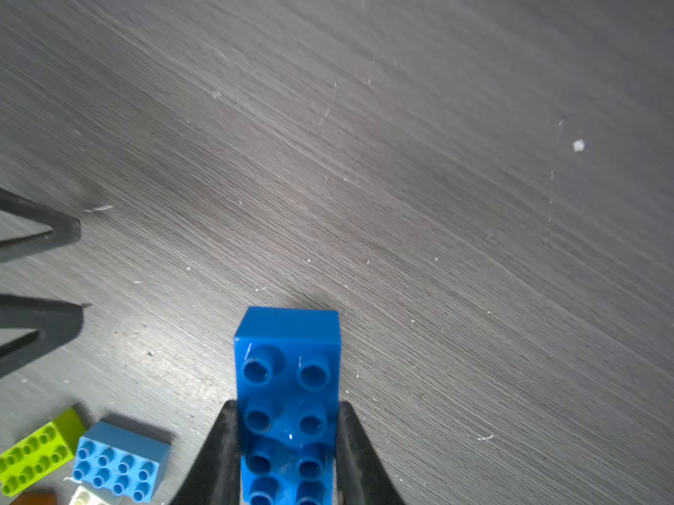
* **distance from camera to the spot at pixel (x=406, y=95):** 21.4 centimeters
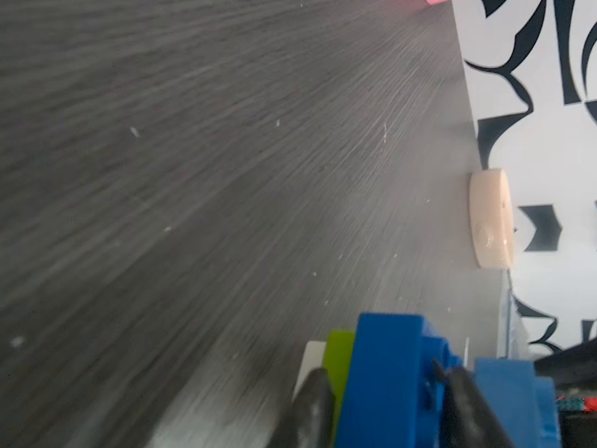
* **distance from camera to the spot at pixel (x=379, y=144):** 21.0 centimeters
